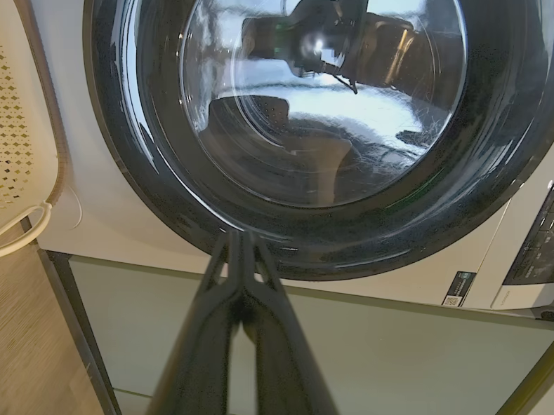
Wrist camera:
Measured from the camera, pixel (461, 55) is 13.9 inches away.
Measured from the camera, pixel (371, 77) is 14.7 inches away.
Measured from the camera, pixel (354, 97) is 15.2 inches away.
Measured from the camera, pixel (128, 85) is 14.8 inches away.
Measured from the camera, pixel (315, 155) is 16.5 inches away.
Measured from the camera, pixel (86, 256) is 22.4 inches away.
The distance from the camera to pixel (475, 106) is 14.1 inches.
